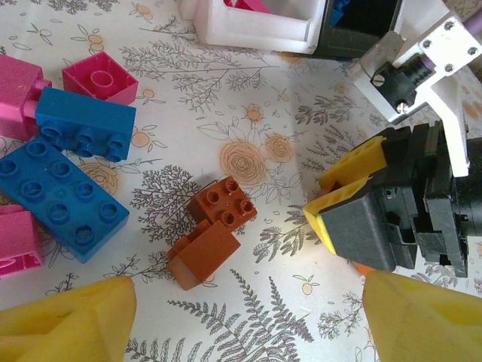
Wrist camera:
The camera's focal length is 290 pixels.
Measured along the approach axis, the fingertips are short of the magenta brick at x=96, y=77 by 5.0 inches.
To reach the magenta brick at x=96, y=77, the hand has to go left.
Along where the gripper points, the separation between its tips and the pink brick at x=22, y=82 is 3.5 inches.
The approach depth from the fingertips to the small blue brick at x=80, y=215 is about 2.2 inches.
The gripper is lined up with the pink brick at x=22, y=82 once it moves 4.6 inches left and 2.0 inches up.
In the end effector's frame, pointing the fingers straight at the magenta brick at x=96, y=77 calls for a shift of 3.8 inches left and 2.0 inches up.
